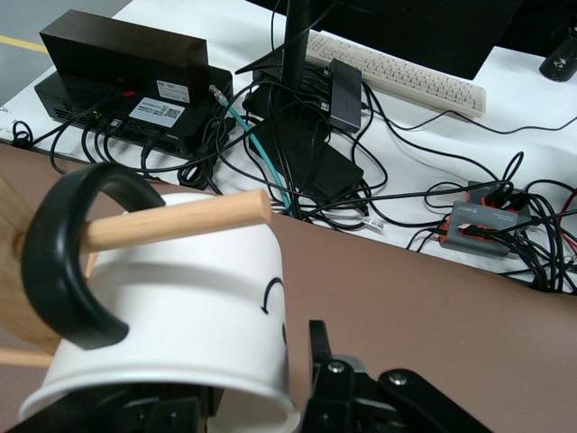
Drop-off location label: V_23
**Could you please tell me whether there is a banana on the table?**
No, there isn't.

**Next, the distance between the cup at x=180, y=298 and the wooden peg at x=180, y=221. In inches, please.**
1.3 in.

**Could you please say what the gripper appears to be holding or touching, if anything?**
The white mug, near its rim.

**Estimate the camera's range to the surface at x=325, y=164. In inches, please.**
21.3 in.

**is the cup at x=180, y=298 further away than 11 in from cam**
No.

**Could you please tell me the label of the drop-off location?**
V_23

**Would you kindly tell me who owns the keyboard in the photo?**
I can't tell who owns the keyboard from the photo.

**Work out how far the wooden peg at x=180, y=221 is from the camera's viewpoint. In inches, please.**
3.7 in.

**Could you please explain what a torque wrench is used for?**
A torque wrench is used to tighten bolts or nuts to a specific torque.

